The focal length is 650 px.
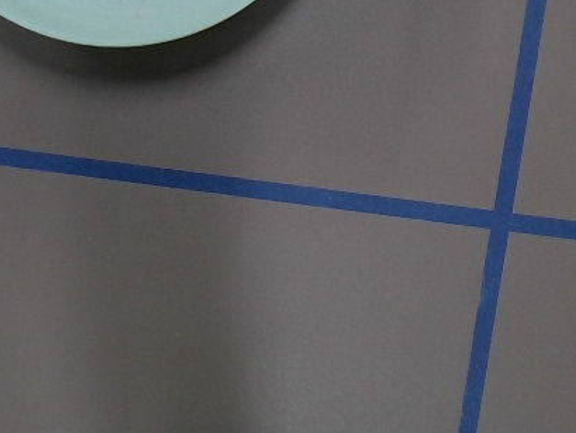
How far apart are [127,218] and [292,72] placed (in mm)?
121

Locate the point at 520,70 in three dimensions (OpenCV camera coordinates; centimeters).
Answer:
(12.4, -7.8, 34.8)

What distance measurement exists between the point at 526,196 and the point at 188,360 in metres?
0.21

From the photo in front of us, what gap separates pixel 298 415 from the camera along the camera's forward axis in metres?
0.37

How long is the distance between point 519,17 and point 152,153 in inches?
8.24

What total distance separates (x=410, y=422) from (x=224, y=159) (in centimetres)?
17.9

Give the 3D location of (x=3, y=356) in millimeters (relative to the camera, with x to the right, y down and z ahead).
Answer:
(-160, 79, 362)

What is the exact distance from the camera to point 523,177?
354 millimetres

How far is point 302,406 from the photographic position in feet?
1.20

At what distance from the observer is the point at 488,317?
36.2 cm

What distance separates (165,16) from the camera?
0.33 meters

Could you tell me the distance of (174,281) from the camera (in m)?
0.36

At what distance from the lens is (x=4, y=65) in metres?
0.34

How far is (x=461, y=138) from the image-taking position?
1.153ft

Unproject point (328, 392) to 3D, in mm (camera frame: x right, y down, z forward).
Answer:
(22, 98, 366)

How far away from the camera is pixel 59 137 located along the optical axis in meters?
0.35

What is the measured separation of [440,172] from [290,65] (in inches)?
3.92

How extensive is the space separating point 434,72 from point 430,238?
8.9 cm
